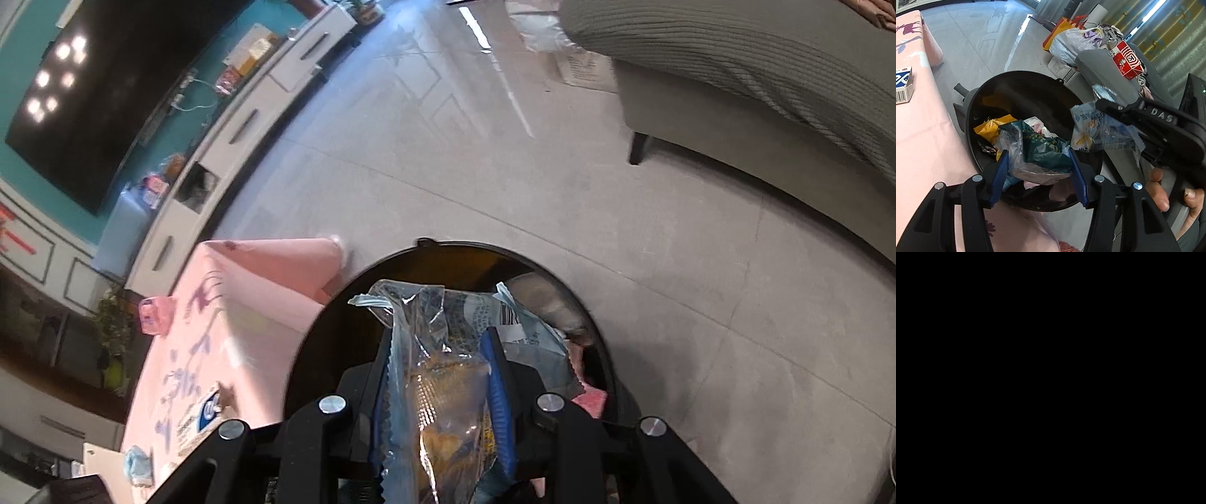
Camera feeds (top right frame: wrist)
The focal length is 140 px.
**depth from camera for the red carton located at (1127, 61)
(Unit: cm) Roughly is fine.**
57 centimetres

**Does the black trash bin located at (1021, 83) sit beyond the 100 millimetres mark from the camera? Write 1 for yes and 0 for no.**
1

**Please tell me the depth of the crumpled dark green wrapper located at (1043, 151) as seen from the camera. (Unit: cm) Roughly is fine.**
10 centimetres

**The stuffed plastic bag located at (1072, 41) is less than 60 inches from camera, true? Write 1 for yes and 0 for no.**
1

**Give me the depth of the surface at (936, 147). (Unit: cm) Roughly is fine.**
11 centimetres

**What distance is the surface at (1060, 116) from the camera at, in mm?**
294 millimetres

